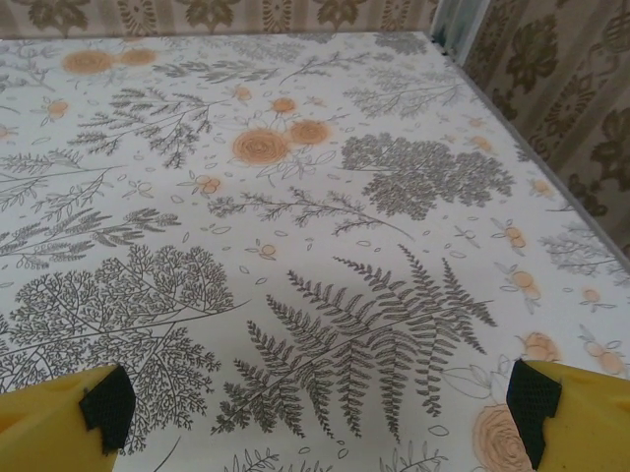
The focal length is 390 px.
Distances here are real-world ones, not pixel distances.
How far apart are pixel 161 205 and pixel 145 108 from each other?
10.4cm

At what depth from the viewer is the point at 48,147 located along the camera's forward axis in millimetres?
262

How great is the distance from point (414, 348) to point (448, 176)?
0.142 metres

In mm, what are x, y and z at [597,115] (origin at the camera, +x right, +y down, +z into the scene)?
(238, -103, 324)

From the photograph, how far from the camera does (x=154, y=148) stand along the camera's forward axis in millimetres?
271

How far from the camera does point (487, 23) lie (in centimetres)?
43.4

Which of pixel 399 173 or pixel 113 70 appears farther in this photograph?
pixel 113 70

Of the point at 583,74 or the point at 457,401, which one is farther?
the point at 583,74

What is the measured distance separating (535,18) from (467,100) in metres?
0.115

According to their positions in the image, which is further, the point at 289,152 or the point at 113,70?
the point at 113,70

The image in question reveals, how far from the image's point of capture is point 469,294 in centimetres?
22.5

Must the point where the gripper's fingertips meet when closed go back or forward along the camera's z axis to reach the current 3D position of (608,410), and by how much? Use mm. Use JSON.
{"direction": "back", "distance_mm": 28}

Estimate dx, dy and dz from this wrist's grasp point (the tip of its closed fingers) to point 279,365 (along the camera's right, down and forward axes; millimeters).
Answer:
(-20, 28, 95)

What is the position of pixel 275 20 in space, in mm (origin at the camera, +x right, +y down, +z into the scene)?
(-46, -234, 415)

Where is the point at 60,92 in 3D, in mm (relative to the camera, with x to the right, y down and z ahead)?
(-202, -112, 298)

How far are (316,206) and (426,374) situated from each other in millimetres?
121

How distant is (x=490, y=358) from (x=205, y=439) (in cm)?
14.7

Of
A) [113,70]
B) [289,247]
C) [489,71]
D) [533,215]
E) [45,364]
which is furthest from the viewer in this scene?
[489,71]

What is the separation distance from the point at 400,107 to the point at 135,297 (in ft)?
0.850

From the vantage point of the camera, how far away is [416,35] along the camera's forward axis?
42.6cm

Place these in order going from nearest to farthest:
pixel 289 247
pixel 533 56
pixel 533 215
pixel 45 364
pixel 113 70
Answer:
1. pixel 45 364
2. pixel 289 247
3. pixel 533 215
4. pixel 113 70
5. pixel 533 56

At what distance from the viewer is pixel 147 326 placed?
0.193 m

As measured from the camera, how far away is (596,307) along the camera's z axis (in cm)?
22.9

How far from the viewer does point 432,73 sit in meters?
0.379

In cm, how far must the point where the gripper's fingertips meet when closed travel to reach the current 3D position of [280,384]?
9.8

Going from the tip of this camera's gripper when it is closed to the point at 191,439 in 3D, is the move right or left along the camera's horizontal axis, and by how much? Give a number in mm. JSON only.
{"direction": "left", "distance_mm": 56}

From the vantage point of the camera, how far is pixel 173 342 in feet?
0.621
